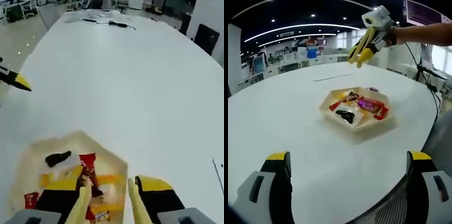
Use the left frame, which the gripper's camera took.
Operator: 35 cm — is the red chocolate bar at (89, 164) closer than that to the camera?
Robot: yes
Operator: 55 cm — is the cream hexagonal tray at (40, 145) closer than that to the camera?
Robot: yes
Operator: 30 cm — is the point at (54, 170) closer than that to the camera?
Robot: yes
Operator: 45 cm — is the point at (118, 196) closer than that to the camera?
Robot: yes
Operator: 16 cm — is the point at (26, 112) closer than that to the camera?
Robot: no
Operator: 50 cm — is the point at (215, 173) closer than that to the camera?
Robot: yes
